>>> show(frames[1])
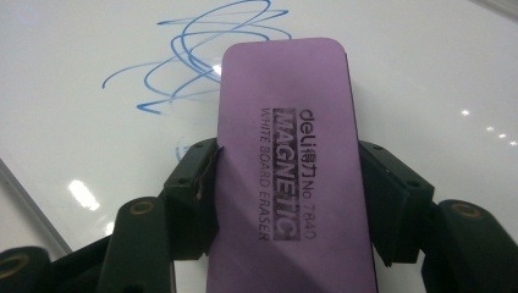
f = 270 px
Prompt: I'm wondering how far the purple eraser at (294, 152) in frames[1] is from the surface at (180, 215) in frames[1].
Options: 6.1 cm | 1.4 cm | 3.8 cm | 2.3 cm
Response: 3.8 cm

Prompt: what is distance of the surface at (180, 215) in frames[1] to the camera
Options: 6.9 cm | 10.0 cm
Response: 6.9 cm

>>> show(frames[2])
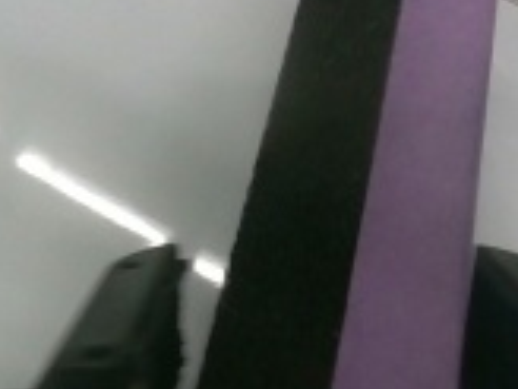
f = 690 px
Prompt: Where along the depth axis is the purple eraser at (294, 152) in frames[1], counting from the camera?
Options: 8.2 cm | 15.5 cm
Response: 8.2 cm

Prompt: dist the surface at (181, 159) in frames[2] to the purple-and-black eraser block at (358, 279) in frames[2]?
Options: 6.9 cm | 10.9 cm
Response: 6.9 cm

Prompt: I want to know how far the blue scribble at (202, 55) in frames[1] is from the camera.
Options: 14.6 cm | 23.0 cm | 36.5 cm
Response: 14.6 cm

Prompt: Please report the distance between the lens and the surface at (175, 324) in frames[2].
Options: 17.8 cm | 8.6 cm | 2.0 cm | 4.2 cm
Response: 8.6 cm

